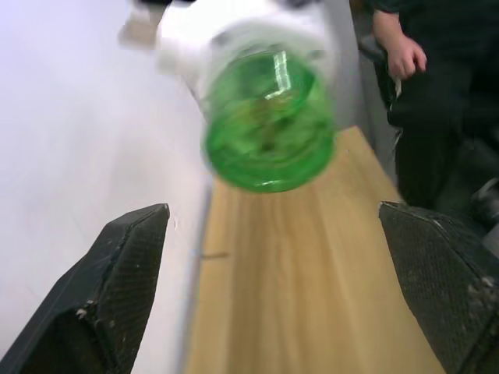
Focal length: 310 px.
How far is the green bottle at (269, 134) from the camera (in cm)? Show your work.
Physical span: about 5.0 cm
Endpoints: (269, 51), (269, 192)
Span in the image = 192 - 51 = 141 px
Distance from the camera = focal length * physical span / span in the image = 310 * 5.0 / 141 = 11.0 cm
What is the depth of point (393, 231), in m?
0.094
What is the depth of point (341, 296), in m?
0.333
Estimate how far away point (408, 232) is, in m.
0.085
